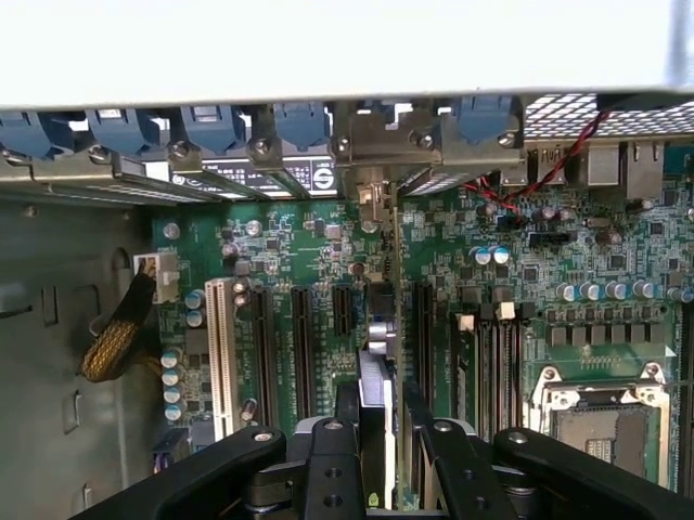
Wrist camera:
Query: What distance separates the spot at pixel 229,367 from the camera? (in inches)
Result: 8.3
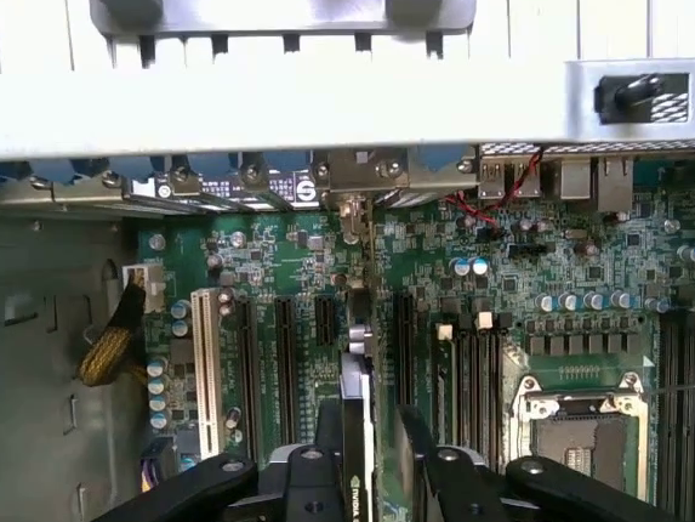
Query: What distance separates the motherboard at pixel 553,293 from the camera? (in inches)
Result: 10.0
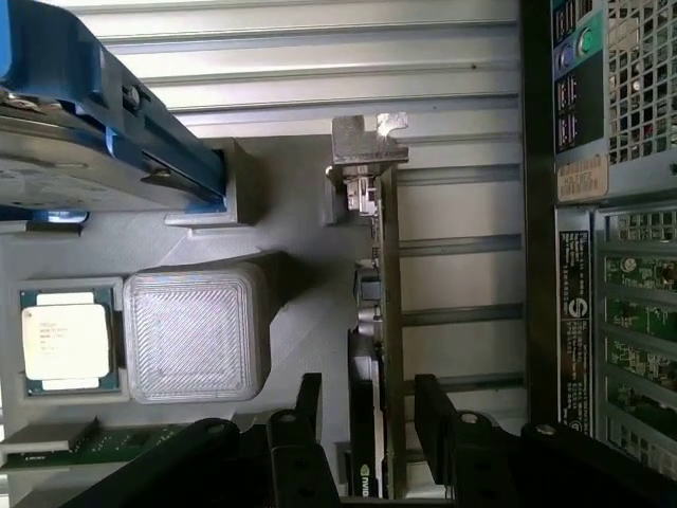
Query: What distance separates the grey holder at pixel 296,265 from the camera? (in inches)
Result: 9.0
